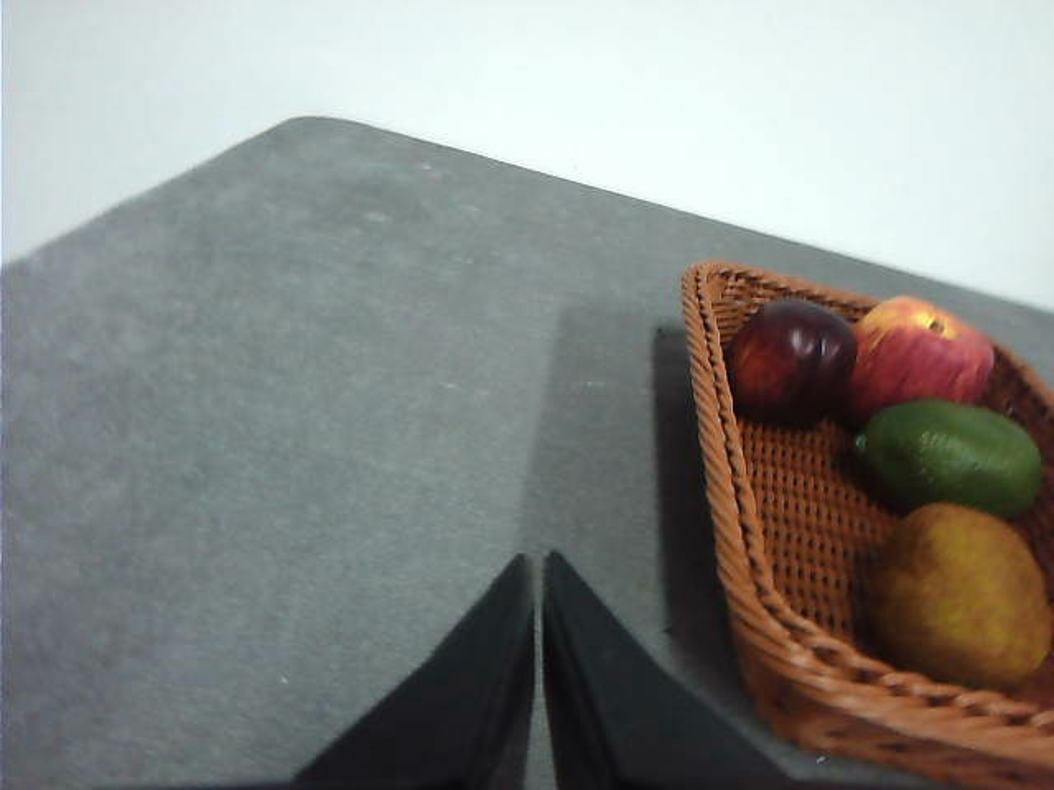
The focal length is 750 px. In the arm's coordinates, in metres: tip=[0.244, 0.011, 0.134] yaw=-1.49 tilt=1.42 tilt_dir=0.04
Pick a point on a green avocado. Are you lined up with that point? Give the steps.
Green avocado: pixel (931, 448)
Where the gripper would land if lowered vertically: below the image
Error right in the image ≈ 0.188 m
Error up in the image ≈ 0.182 m
Image right, in the arm's axes = (cos(yaw), sin(yaw)) = (cos(-1.49), sin(-1.49)) = (0.081, -0.997)
Image up, in the arm's axes = (-sin(yaw), cos(yaw)) = (0.997, 0.081)
Move = error right · image right + error up · image up = 0.188 · (0.081, -0.997) + 0.182 · (0.997, 0.081) = (0.197, -0.173) m
Target = tip + move = (0.244, 0.011) + (0.197, -0.173) = (0.441, -0.162) m
Distance to move = √(0.197² + (-0.173)²) = 0.262 m
Lined up (within 0.02 m)? 0.262 ≥ 0.02, so no
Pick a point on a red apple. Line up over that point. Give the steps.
Red apple: pixel (916, 349)
Where the gripper would land if lowered vertically: below the image
Error right in the image ≈ 0.195 m
Error up in the image ≈ 0.238 m
Image right, in the arm's axes = (cos(yaw), sin(yaw)) = (cos(-1.49), sin(-1.49)) = (0.081, -0.997)
Image up, in the arm's axes = (-sin(yaw), cos(yaw)) = (0.997, 0.081)
Move = error right · image right + error up · image up = 0.195 · (0.081, -0.997) + 0.238 · (0.997, 0.081) = (0.253, -0.175) m
Target = tip + move = (0.244, 0.011) + (0.253, -0.175) = (0.497, -0.164) m
Distance to move = √(0.253² + (-0.175)²) = 0.308 m
Lined up before moving (within 0.02 m)? 0.308 ≥ 0.02, so no
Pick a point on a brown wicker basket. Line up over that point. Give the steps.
Brown wicker basket: pixel (799, 530)
Where the gripper would land if lowered vertically: below the image
Error right in the image ≈ 0.137 m
Error up in the image ≈ 0.160 m
Image right, in the arm's axes = (cos(yaw), sin(yaw)) = (cos(-1.49), sin(-1.49)) = (0.081, -0.997)
Image up, in the arm's axes = (-sin(yaw), cos(yaw)) = (0.997, 0.081)
Move = error right · image right + error up · image up = 0.137 · (0.081, -0.997) + 0.160 · (0.997, 0.081) = (0.171, -0.124) m
Target = tip + move = (0.244, 0.011) + (0.171, -0.124) = (0.415, -0.113) m
Distance to move = √(0.171² + (-0.124)²) = 0.211 m
Lined up before moving (within 0.02 m)? 0.211 ≥ 0.02, so no
